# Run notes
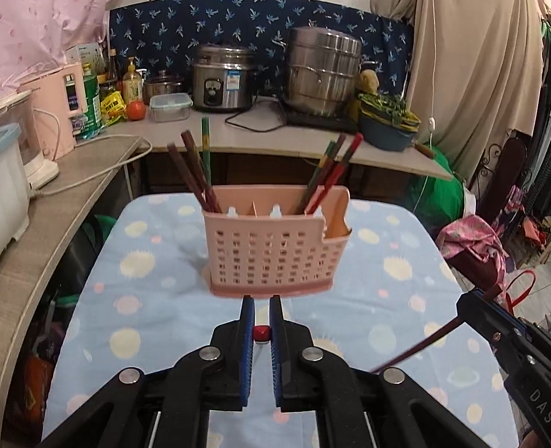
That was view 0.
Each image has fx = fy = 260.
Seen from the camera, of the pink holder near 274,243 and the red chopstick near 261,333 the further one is the pink holder.
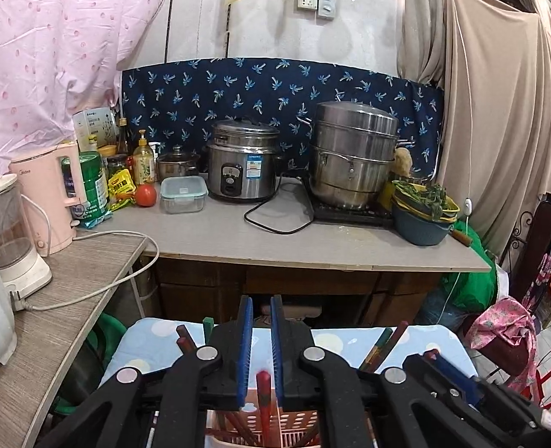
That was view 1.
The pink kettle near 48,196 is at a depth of 16.8 inches.
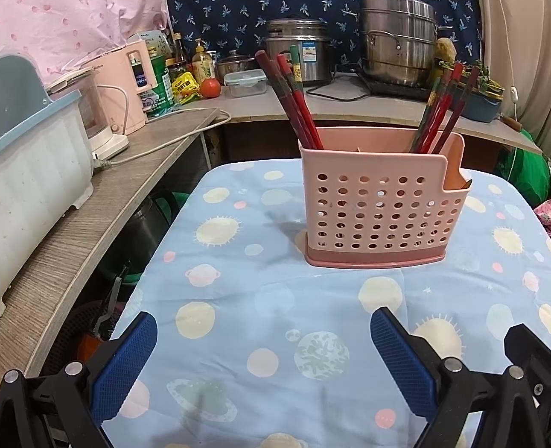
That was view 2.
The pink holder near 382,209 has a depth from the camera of 9.6 inches.
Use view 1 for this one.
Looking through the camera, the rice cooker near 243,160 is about 31.8 inches away.
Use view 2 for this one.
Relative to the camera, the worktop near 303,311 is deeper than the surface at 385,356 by 6.7 inches.
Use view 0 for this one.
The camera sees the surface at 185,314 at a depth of 13.0 inches.
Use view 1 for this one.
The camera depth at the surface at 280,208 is 34.9 inches.
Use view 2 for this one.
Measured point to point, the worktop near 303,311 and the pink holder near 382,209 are 5.1 inches apart.
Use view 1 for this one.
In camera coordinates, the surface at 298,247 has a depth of 26.4 inches.
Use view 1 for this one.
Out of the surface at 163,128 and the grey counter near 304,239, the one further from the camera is the surface at 163,128.
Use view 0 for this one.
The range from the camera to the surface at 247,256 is 12.6 inches.
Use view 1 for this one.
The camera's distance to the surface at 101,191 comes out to 25.5 inches.
